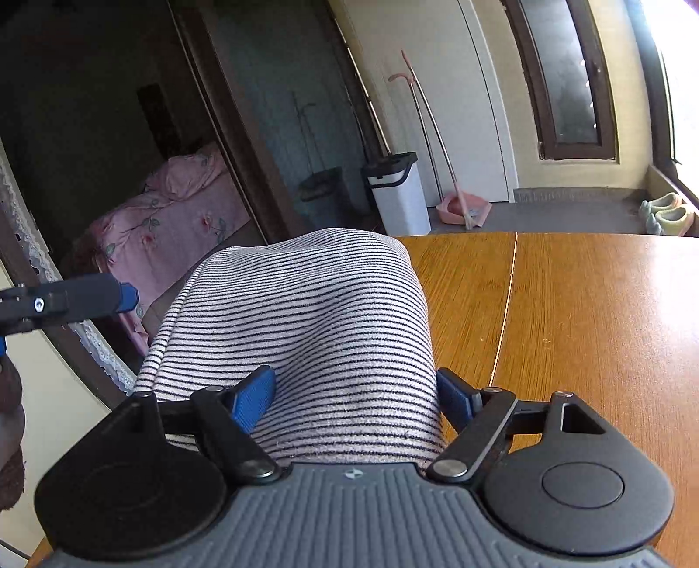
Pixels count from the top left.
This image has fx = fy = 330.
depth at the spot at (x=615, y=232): 1028 millimeters.
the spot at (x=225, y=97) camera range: 849 millimeters.
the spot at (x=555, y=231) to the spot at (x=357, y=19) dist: 1401 millimeters.
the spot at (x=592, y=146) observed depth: 1155 millimeters.
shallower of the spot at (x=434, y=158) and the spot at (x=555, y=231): The spot at (x=555, y=231).
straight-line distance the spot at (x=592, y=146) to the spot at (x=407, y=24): 1075 millimeters.
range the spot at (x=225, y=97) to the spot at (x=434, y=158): 1053 millimeters.
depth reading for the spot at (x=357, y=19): 1199 millimeters.
